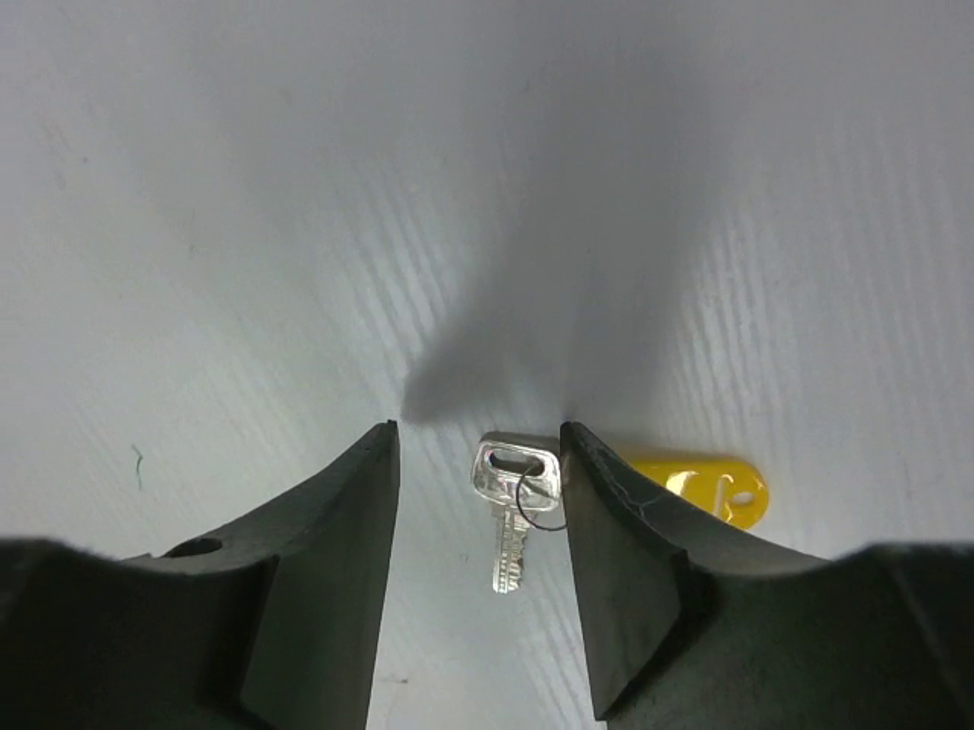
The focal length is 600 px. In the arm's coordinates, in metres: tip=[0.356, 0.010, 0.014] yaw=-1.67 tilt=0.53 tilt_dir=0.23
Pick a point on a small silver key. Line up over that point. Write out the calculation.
Small silver key: pixel (510, 510)
Where the gripper would land: (484, 421)
Offset right in the image: about 0.008 m
Offset up in the image: about -0.027 m
Image right, in the arm's axes = (cos(yaw), sin(yaw)) = (cos(-1.67), sin(-1.67)) = (-0.099, -0.995)
Image up, in the arm's axes = (-sin(yaw), cos(yaw)) = (0.995, -0.099)
Move = offset right * image right + offset up * image up = 0.008 * (-0.099, -0.995) + (-0.027) * (0.995, -0.099) = (-0.028, -0.005) m
Goal = tip + move = (0.356, 0.010) + (-0.028, -0.005) = (0.328, 0.005) m
Length of the move = sqrt((-0.028)^2 + (-0.005)^2) = 0.028 m
Lined up before the move (within 0.02 m)? 0.028 >= 0.02, so no
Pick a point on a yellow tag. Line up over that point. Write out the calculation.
Yellow tag: pixel (703, 490)
Where the gripper would land: (484, 421)
Offset right in the image: about 0.056 m
Offset up in the image: about -0.011 m
Image right, in the arm's axes = (cos(yaw), sin(yaw)) = (cos(-1.67), sin(-1.67)) = (-0.099, -0.995)
Image up, in the arm's axes = (-sin(yaw), cos(yaw)) = (0.995, -0.099)
Move = offset right * image right + offset up * image up = 0.056 * (-0.099, -0.995) + (-0.011) * (0.995, -0.099) = (-0.016, -0.055) m
Goal = tip + move = (0.356, 0.010) + (-0.016, -0.055) = (0.340, -0.045) m
Length of the move = sqrt((-0.016)^2 + (-0.055)^2) = 0.057 m
Lined up before the move (within 0.02 m)? 0.057 >= 0.02, so no
